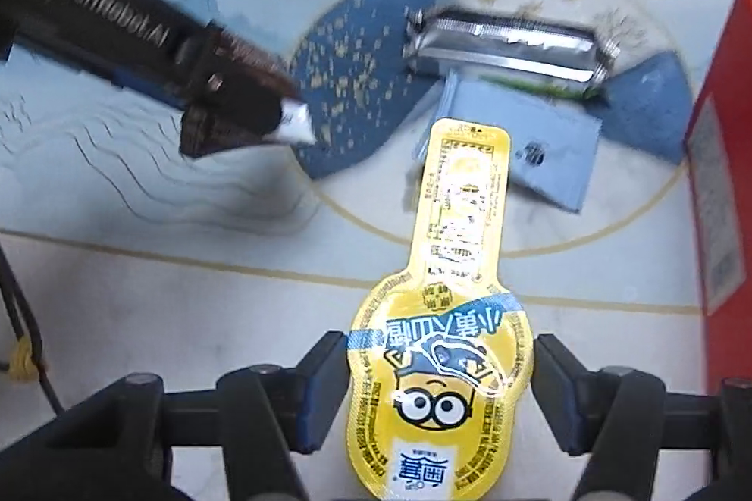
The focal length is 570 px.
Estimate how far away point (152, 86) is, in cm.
12.5
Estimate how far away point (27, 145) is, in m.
0.315
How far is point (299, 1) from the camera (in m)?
0.370
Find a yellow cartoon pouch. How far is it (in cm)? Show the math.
Location: (439, 339)
Endpoints: (359, 309), (522, 311)
Apparent size = √((522 − 359)² + (311 − 309)²) = 163 px
Real size ≈ 4.0 cm
Distance from the camera = focal length × real size ÷ apparent size = 570 × 4.0 ÷ 163 = 14.0 cm
